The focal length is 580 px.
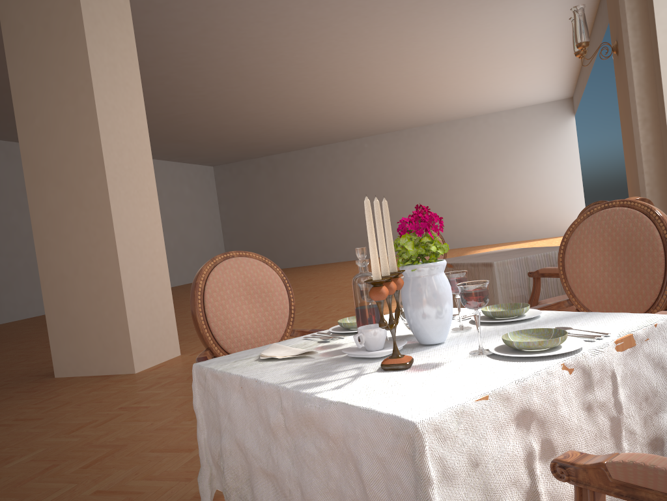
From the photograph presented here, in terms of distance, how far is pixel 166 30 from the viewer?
7.87m

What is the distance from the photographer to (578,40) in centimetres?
391

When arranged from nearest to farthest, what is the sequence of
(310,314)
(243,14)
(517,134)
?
(310,314)
(243,14)
(517,134)

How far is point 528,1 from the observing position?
8.62 m

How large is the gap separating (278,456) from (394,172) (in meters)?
18.2

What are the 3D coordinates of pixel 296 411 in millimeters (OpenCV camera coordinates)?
(-66, 269, 1011)

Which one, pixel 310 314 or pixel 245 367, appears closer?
pixel 245 367

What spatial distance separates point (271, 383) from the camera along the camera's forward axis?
1094 millimetres

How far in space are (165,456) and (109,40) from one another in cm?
384

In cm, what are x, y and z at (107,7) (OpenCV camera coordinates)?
(-199, -220, 509)

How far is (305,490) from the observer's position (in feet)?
3.32

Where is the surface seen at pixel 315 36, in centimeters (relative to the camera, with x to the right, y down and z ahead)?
(-28, -340, 888)

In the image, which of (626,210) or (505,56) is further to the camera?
(505,56)

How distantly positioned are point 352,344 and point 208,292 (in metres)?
0.74

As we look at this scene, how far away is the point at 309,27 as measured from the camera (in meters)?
8.46

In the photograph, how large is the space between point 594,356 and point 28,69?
538 cm

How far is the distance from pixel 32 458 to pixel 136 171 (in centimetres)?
287

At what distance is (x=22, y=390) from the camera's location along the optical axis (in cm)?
483

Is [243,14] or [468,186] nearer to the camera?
[243,14]

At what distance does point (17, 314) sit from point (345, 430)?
45.2 feet

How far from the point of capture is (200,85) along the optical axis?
10701 millimetres

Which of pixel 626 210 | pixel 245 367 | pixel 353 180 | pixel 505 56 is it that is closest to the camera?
pixel 245 367

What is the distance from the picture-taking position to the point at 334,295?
9.02 metres
